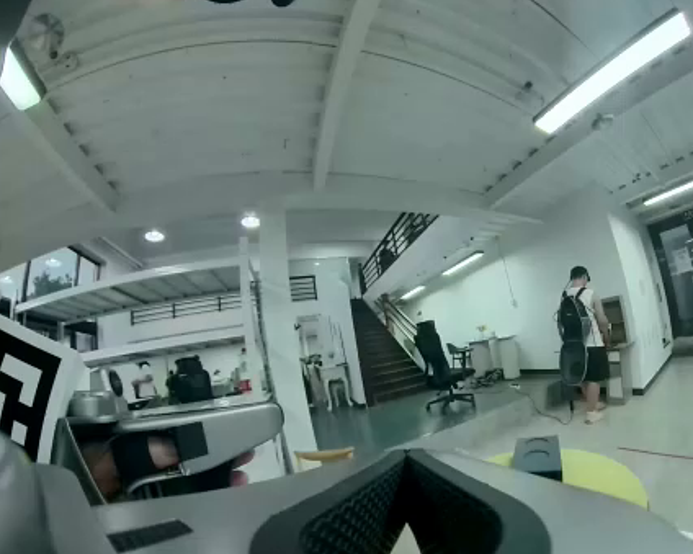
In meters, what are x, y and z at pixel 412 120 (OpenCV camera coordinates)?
(0.439, -1.221, 1.735)

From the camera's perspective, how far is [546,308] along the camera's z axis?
2.737 metres

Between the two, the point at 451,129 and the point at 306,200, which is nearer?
the point at 451,129

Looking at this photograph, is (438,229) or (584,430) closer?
(584,430)

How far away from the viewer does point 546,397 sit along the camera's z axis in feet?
6.708

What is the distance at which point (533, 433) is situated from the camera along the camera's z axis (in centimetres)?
159.2

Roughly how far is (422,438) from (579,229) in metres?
3.249

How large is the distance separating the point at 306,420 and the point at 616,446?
2538mm

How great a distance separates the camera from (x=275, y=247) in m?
2.031

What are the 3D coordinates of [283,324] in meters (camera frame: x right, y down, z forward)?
(-0.484, 0.347, 1.878)

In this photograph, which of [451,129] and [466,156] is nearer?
[451,129]

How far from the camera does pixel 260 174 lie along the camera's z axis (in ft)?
7.129

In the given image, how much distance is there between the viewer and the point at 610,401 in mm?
1462

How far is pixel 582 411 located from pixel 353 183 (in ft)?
11.241

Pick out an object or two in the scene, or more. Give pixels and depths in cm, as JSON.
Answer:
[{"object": "box", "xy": [536, 460], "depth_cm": 42.4}]

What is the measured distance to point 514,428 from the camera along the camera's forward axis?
183.1cm

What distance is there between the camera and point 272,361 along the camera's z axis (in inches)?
70.03

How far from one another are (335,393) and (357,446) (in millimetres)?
1988
